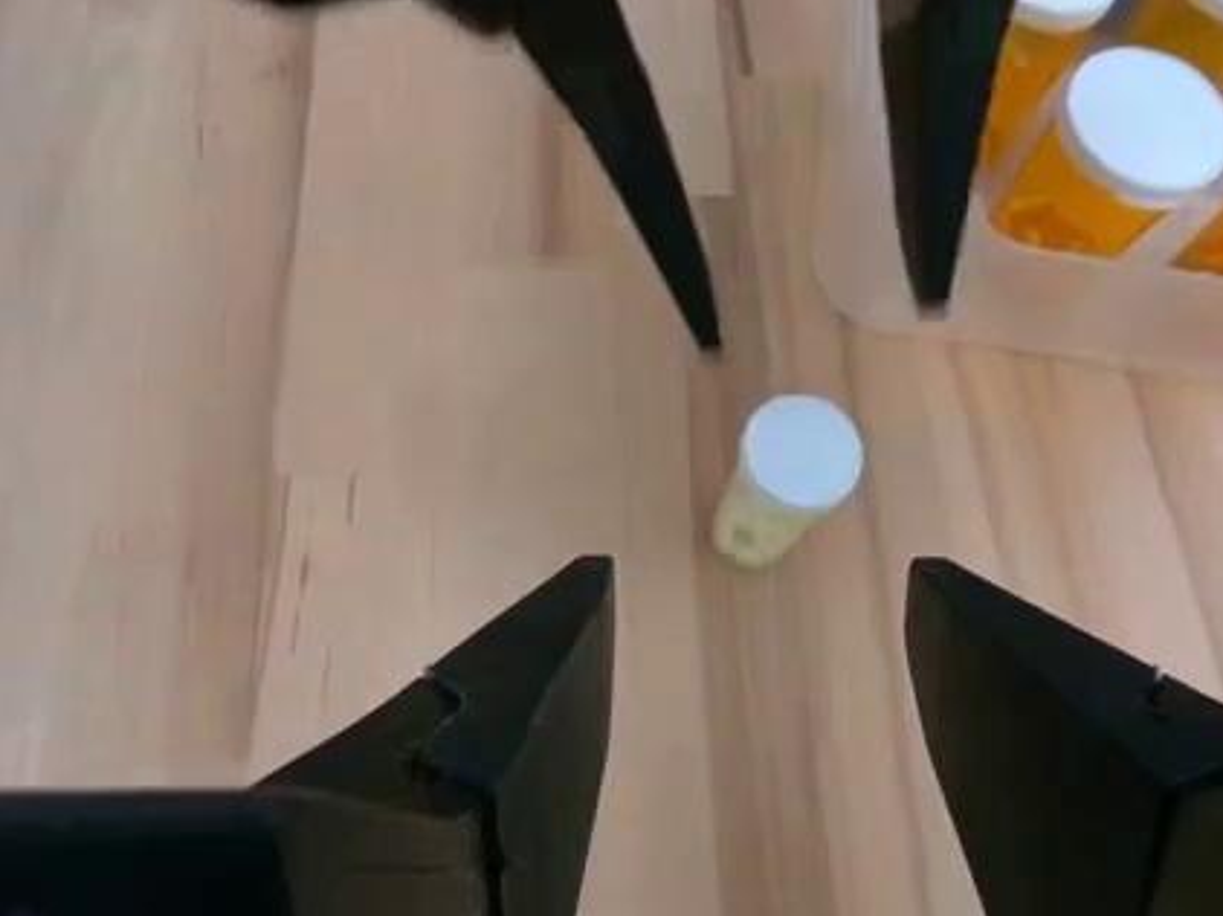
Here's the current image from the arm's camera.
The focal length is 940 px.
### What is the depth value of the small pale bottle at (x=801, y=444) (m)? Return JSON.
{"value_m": 0.194}

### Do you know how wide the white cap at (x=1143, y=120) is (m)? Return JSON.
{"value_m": 0.044}

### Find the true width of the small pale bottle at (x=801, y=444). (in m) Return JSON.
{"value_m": 0.022}

